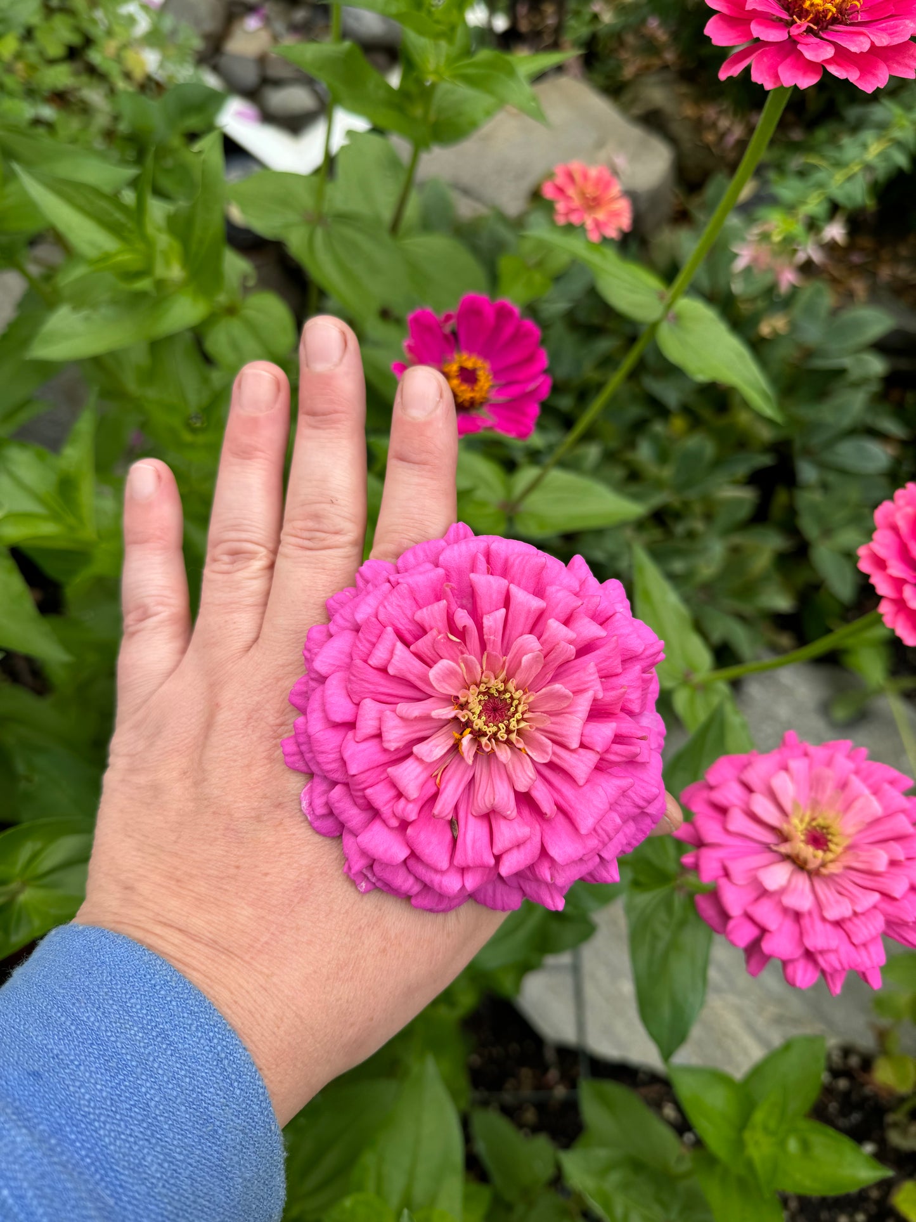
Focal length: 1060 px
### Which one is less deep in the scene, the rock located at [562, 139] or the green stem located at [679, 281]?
green stem

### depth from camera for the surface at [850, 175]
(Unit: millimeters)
554

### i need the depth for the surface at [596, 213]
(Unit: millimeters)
530

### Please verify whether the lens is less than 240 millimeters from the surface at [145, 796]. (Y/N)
N

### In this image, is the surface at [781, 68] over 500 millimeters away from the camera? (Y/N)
N

